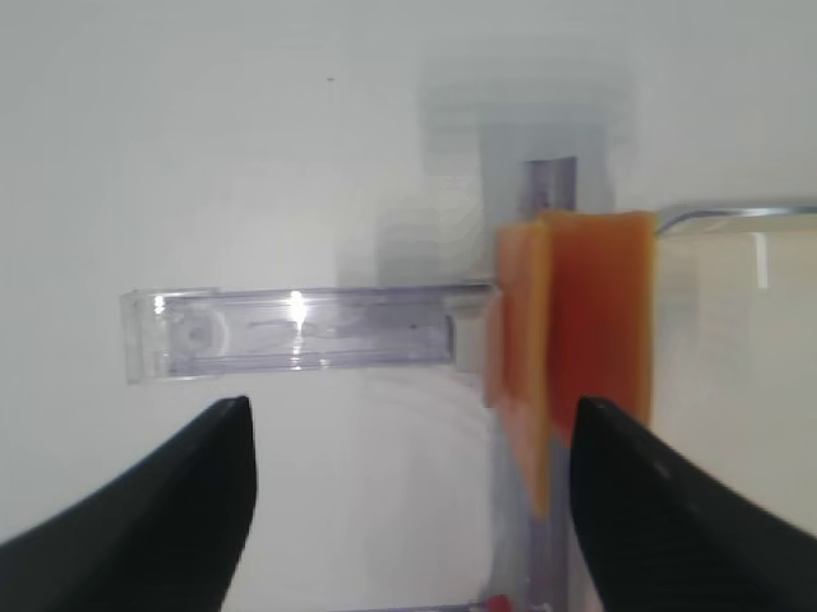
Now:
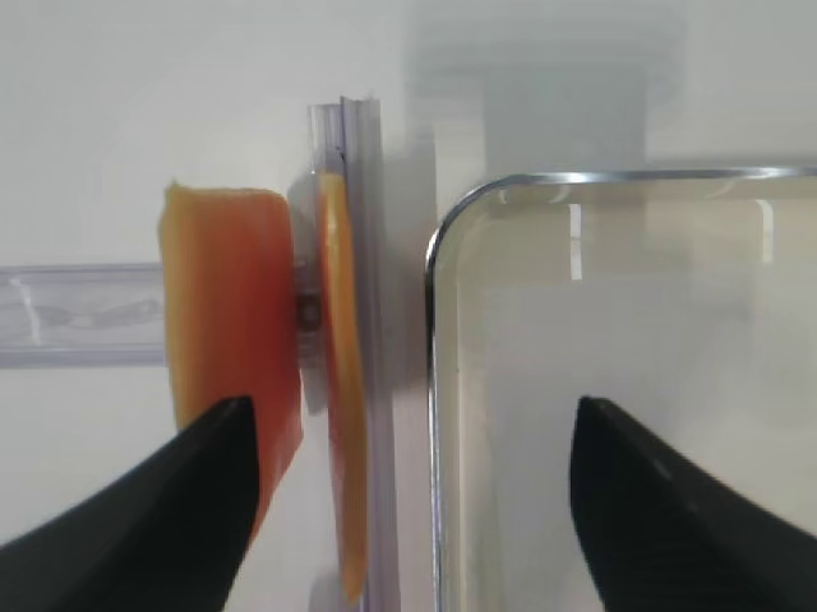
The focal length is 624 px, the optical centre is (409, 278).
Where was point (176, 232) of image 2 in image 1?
[536, 249]
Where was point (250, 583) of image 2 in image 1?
[447, 550]
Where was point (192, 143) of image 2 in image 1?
[416, 189]
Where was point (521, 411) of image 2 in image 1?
[673, 398]
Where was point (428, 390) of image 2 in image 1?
hidden
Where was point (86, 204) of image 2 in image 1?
[331, 239]
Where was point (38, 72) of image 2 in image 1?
[300, 137]
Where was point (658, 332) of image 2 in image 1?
[782, 330]
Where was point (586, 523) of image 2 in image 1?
on the gripper
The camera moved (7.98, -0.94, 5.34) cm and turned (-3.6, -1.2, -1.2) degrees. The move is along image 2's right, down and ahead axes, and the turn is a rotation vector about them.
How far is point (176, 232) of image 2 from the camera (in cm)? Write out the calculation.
In image 1: (536, 249)
Lens distortion: small
With the camera's turn undone = (536, 249) rotated by (3.6, 1.2, 1.2) degrees = (551, 212)
Parallax in x = 551 - 176 = 375 px
Pixels from centre = 551 - 409 = 142 px
Depth = (focal length * move right - pixels from centre * move ahead) / parallax = (624 * 7.98 - 142 * 5.34) / 375 = (4979.52 - 758.28) / 375 = 4221.24 / 375 = 11.3 cm
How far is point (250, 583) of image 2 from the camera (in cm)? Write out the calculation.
In image 1: (447, 550)
Lens distortion: small
With the camera's turn undone = (447, 550) rotated by (3.6, 1.2, 1.2) degrees = (454, 506)
Parallax in x = 454 - 250 = 204 px
Pixels from centre = 454 - 409 = 45 px
Depth = (focal length * move right - pixels from centre * move ahead) / parallax = (624 * 7.98 - 45 * 5.34) / 204 = (4979.52 - 240.3) / 204 = 4739.22 / 204 = 23.2 cm
